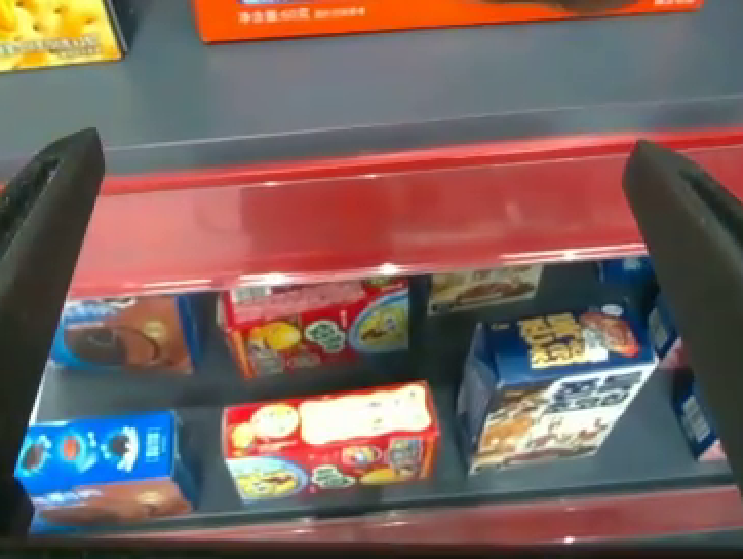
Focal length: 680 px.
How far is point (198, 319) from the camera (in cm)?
53.9
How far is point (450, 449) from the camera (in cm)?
49.6
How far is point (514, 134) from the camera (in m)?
0.203
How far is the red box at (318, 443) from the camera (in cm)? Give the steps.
Real span ≈ 14.0 cm
Endpoints: (226, 456), (438, 428)
Span in pixels = √((438 − 226)² + (456 − 428)²) = 214 px
Distance from the camera = focal length × real span / span in pixels = 680 × 14.0 / 214 = 44.5 cm
